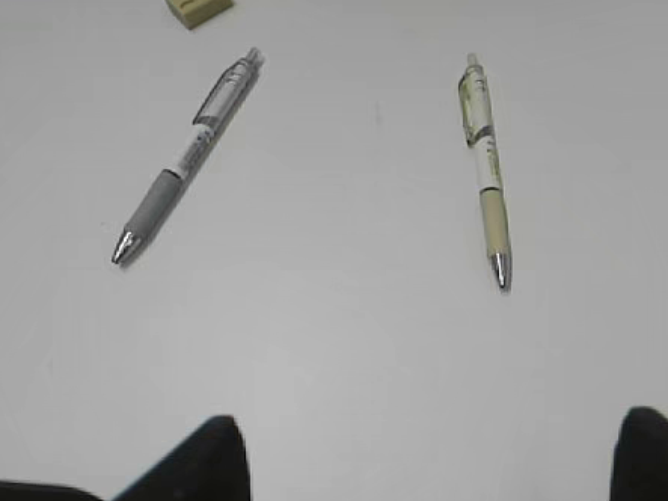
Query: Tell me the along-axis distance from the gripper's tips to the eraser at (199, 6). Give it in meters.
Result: 0.361 m in the pointing direction.
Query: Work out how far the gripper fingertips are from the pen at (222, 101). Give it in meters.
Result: I'd put it at 0.328 m.
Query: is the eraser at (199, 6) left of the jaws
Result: yes
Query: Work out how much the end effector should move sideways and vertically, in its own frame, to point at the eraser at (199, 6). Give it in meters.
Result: It's 0.126 m to the left and 0.057 m up in the gripper's frame.
